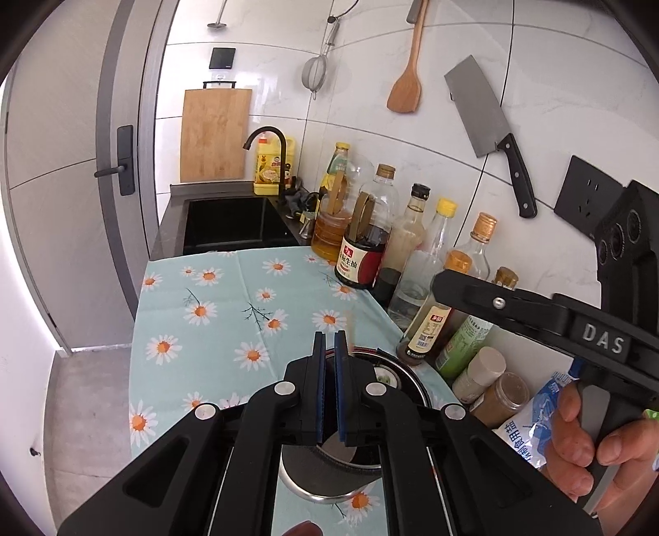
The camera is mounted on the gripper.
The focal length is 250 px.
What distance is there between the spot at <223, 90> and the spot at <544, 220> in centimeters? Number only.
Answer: 99.1
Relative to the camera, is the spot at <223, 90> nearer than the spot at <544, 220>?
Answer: no
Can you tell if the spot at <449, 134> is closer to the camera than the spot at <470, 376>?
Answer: no
